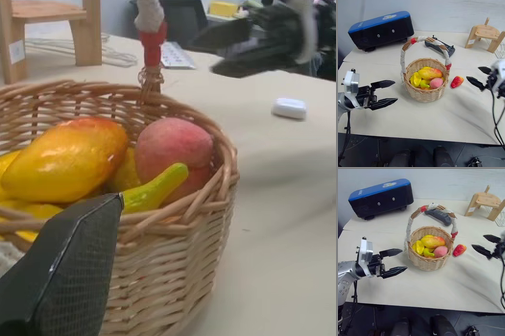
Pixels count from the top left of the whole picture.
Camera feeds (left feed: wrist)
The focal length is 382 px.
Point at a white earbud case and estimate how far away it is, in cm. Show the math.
Location: (291, 107)
Opposite edges: (272, 106), (306, 111)
Apparent span = √((306 − 272)² + (111 − 106)²) = 34 px
True span ≈ 5.3 cm
Distance = focal length × true span ÷ apparent span = 382 × 5.3 ÷ 34 = 59.5 cm
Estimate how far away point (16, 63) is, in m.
0.591
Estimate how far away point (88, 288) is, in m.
0.075
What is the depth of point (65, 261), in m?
0.066
